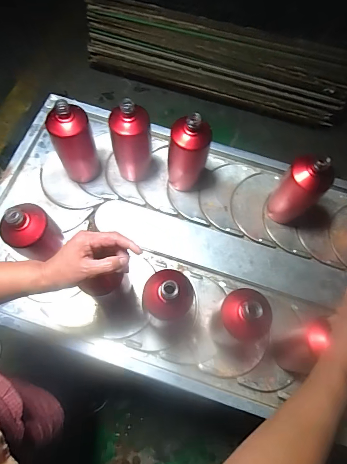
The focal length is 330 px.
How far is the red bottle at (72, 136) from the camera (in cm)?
68.9
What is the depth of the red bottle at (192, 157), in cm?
70.0
